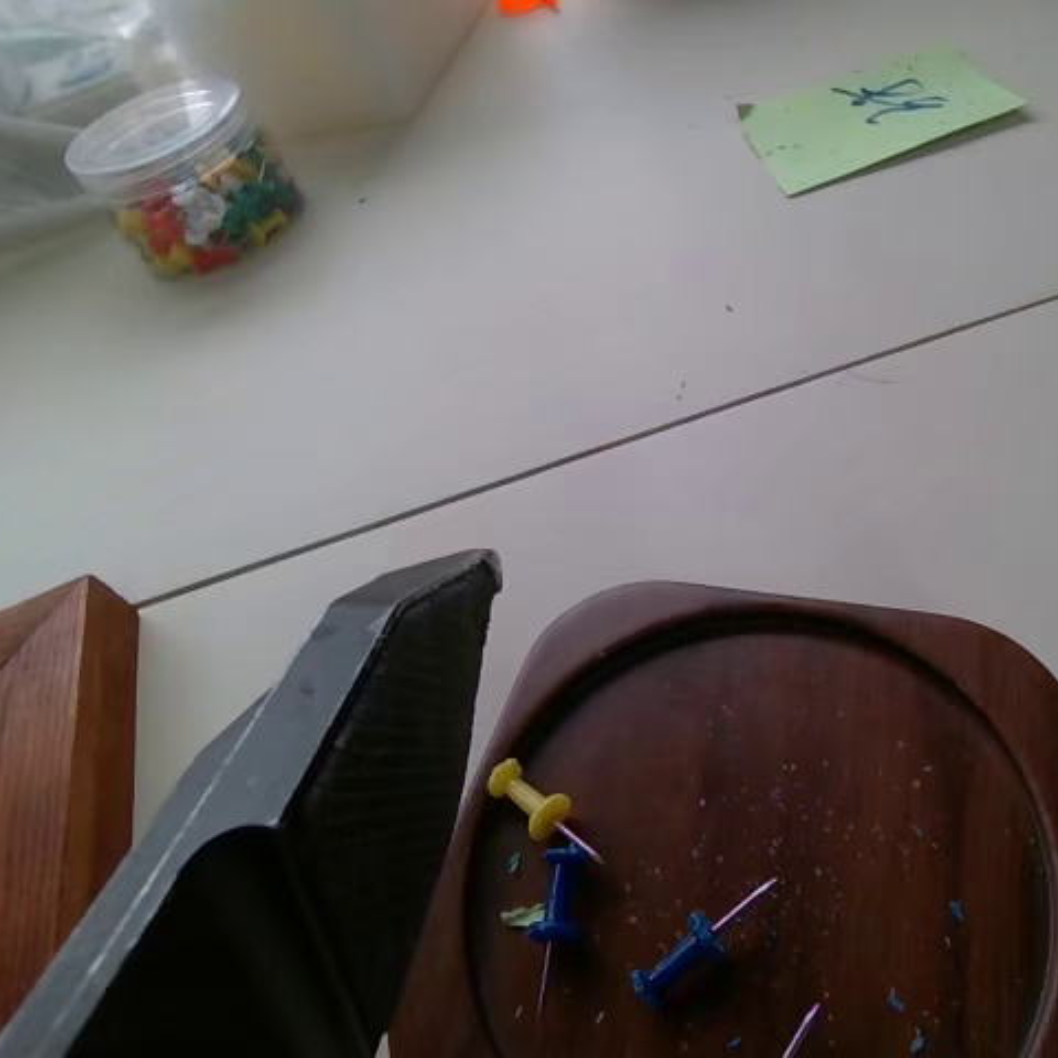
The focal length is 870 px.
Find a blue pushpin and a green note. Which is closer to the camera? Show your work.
Blue pushpin: pixel (702, 946), depth: about 13.1 cm
Green note: pixel (814, 137), depth: about 29.1 cm
Compare the depths: 13.1 < 29.1
Closer to the camera: blue pushpin
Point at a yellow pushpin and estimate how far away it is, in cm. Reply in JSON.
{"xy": [505, 781], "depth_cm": 14.8}
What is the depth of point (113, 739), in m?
0.174
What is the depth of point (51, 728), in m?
0.165
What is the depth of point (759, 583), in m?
0.180
